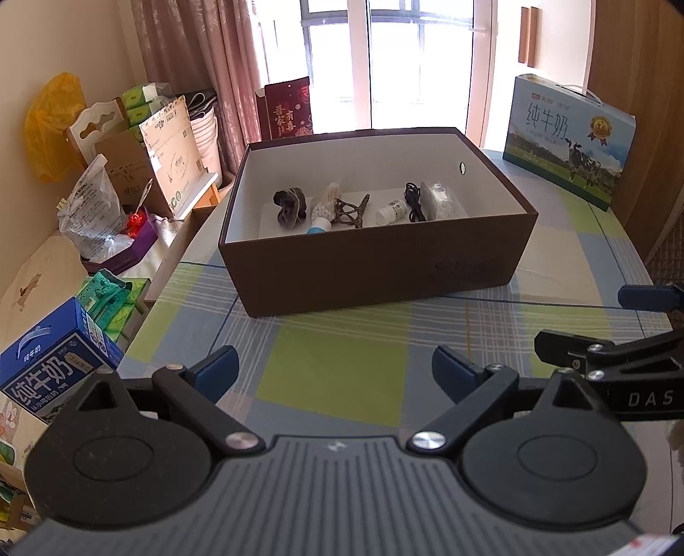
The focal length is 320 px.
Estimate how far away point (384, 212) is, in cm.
46.7
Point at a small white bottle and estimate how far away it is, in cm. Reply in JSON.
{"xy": [392, 211], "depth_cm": 47.0}
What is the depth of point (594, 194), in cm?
48.7
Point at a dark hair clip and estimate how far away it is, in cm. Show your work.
Pixel: (290, 208)
Edge pixels: (287, 189), (295, 225)
Span in pixels = √((295 - 287)² + (225 - 189)²) = 37 px
True span ≈ 5.6 cm
Depth = focal length · true span / span in pixels = 320 · 5.6 / 37 = 48.4 cm
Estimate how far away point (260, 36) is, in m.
1.24
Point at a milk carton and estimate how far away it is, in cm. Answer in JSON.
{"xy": [566, 141], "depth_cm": 48.2}
